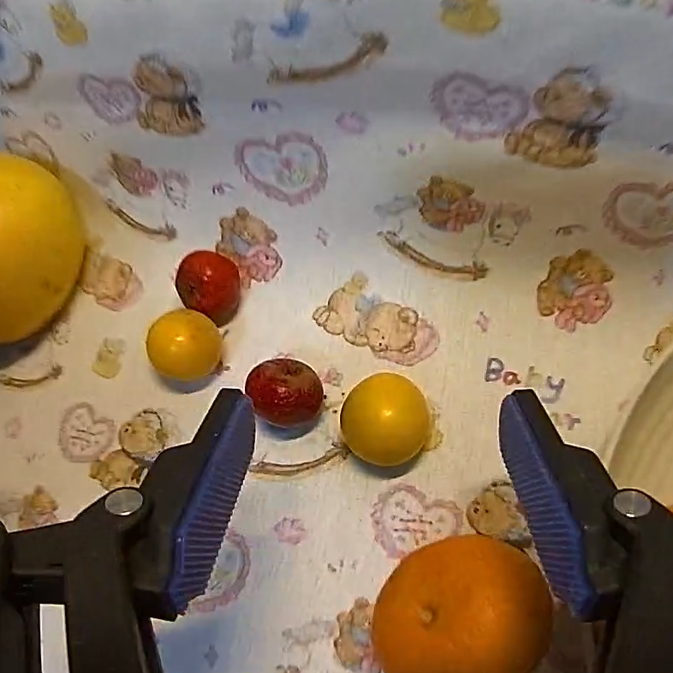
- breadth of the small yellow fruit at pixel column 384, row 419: 3.0 centimeters.
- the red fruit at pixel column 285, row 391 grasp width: 2.7 centimeters.
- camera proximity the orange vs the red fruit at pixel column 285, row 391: The orange.
